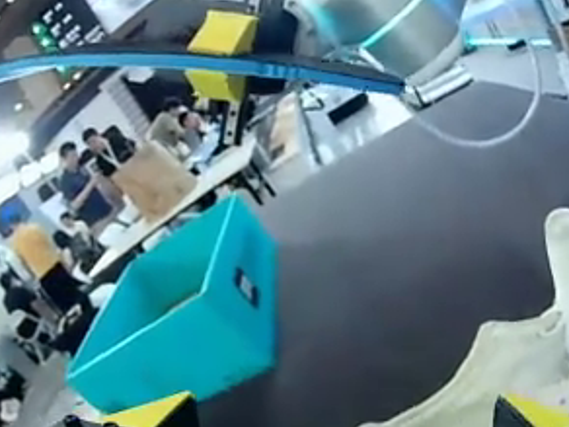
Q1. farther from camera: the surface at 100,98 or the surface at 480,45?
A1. It's the surface at 100,98.

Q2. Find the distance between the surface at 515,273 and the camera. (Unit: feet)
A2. Roughly 1.3 feet from the viewpoint.

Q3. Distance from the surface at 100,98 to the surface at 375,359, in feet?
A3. Approximately 23.4 feet.

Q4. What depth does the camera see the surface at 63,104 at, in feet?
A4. I'd estimate 20.4 feet.

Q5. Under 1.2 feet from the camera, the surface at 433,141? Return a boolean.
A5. False

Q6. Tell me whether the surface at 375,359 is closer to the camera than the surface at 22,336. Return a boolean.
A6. True

